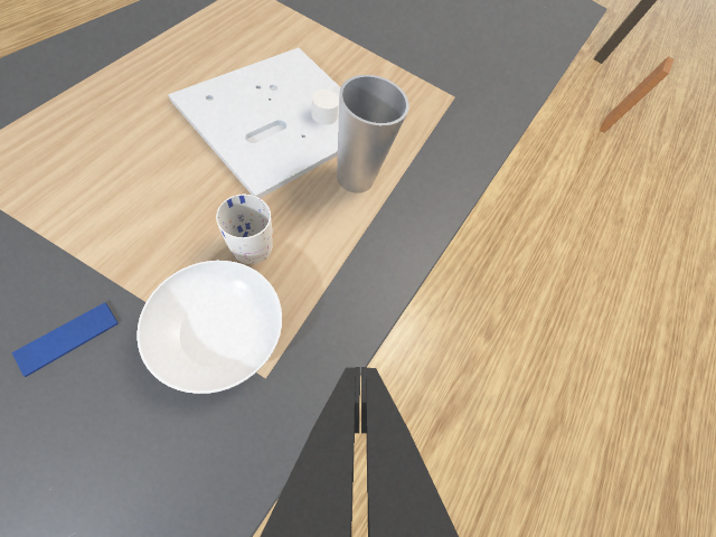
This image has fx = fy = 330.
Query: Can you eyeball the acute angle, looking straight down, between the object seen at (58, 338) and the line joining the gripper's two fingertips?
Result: 40°
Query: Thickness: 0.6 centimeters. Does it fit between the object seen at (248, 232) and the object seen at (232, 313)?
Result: Yes
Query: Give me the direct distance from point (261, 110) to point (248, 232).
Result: 17.8 centimeters
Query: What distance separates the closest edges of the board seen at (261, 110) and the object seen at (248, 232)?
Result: 3.8 centimeters
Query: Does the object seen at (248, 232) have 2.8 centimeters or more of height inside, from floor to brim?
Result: Yes
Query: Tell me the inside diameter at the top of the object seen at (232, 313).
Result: 11.3 centimeters
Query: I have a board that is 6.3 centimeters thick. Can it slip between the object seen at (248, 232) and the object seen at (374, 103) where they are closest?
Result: Yes
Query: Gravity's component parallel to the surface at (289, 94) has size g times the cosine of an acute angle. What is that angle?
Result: 90°
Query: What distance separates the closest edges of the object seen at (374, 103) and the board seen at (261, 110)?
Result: 1.5 centimeters
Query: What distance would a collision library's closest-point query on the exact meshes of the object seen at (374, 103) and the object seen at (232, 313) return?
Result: 15.4 centimeters
